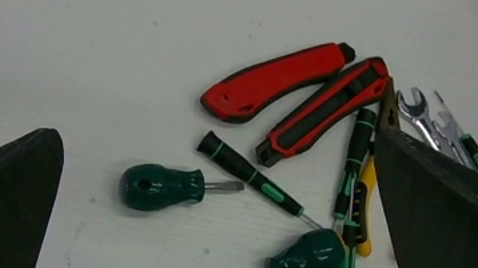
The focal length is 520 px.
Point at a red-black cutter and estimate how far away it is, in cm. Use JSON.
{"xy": [359, 87], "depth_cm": 45.5}
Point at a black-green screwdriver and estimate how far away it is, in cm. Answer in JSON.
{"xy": [223, 155], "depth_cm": 40.1}
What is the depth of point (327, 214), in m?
0.424
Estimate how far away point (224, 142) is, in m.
0.418
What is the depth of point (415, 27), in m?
0.520
